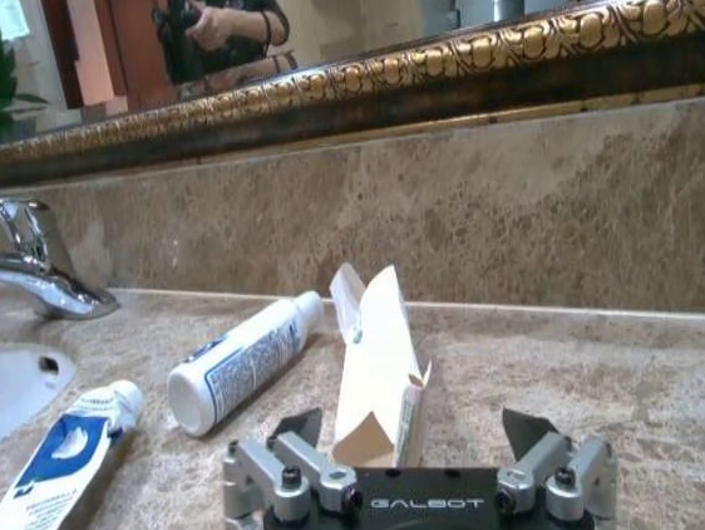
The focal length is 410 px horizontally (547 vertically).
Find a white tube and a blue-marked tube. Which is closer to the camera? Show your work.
White tube: at (245, 357), depth ≈ 28.9 cm
Blue-marked tube: at (57, 470), depth ≈ 22.3 cm
Depths: 22.3 < 28.9
Closer: blue-marked tube
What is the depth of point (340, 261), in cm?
43.6
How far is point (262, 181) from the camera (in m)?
0.453
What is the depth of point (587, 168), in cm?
32.3
